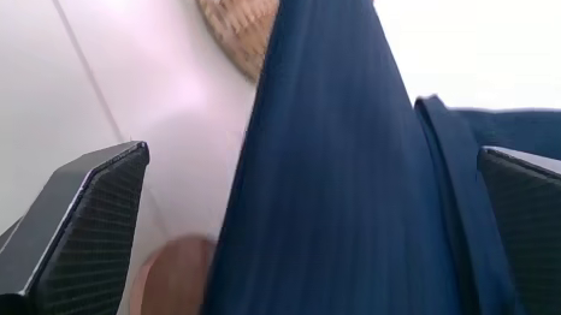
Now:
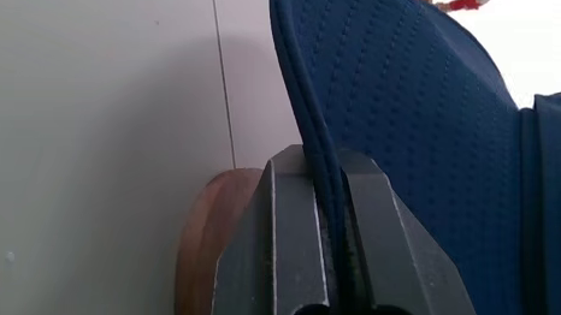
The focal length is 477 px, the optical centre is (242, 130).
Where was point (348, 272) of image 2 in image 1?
on the gripper
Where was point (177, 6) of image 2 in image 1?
[51, 138]
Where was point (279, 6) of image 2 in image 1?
on the gripper
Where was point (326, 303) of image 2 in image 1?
on the gripper
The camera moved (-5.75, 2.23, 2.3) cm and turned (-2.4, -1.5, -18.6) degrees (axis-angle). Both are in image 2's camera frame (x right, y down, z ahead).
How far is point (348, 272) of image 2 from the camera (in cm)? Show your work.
Match in image 1: it moves with the camera, so can't triangulate
Estimated depth ≈ 6.5 cm
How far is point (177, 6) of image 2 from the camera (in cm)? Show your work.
Match in image 1: (51, 138)
Lens distortion: small
Corrected for the turn = (51, 138) rotated by (2.4, 1.5, 18.6) degrees = (75, 59)
Disparity in x = 75 − 177 = -102 px
Pixels from centre = 75 − 242 = -167 px
Depth = (focal length × move right − pixels from centre × move ahead) ÷ disparity = (477 × (-5.75) − (-167) × 2.3) ÷ (-102) = (-2742.75 − (-384.1)) ÷ (-102) = -2358.65 ÷ (-102) = 23.1 cm
